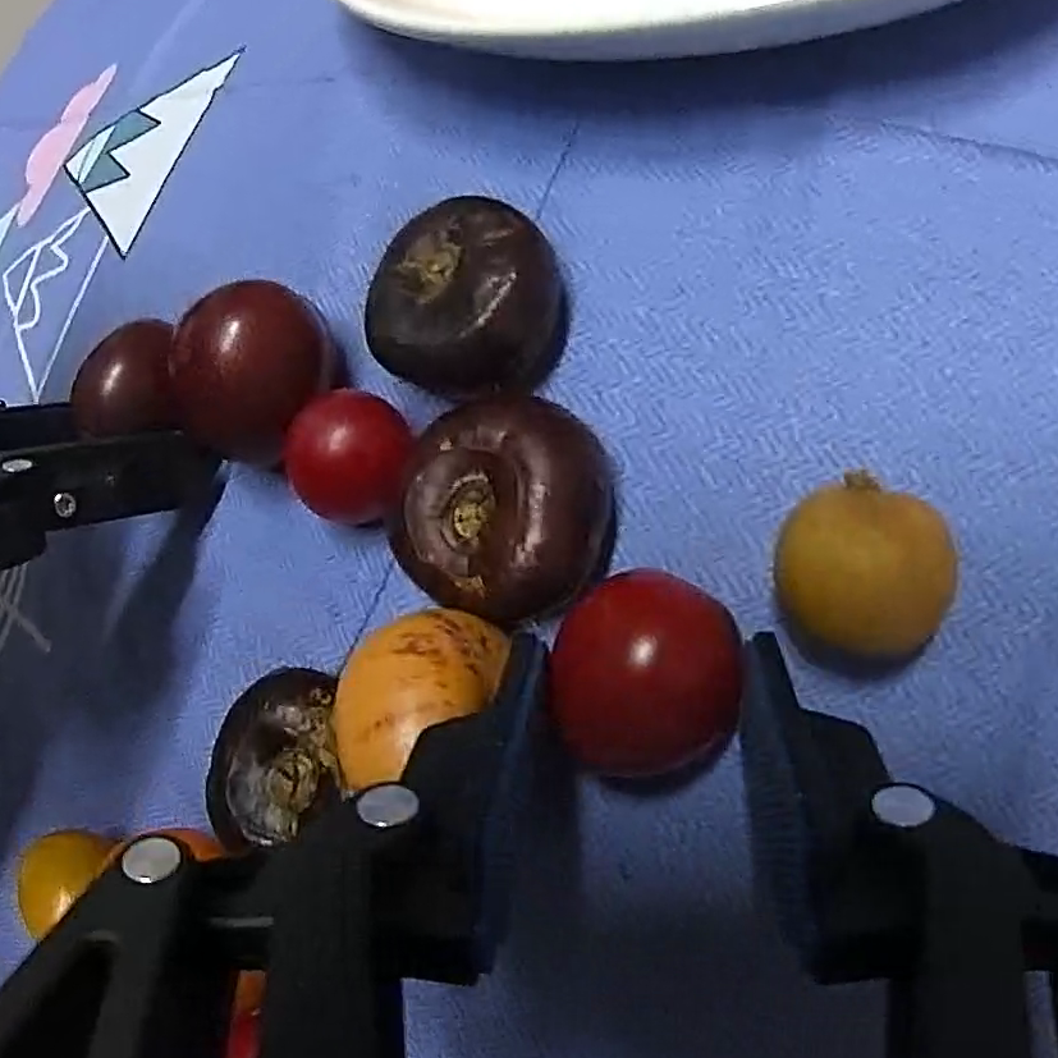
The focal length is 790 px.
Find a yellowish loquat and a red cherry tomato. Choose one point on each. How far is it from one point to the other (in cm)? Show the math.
Yellowish loquat: pixel (865, 567), depth ≈ 10.9 cm
Red cherry tomato: pixel (647, 673), depth ≈ 11.2 cm
Offset across the image ≈ 3.5 cm
Depth offset = 11.2 − 10.9 = 0.3 cm
Straight-line distance = √(offset across the image² + depth offset²) = √(3.5² + 0.3²) = 3.5 cm
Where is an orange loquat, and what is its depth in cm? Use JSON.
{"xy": [417, 686], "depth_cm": 11.1}
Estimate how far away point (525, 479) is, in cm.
13.2
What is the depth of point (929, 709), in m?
0.120
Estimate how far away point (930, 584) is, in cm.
10.8
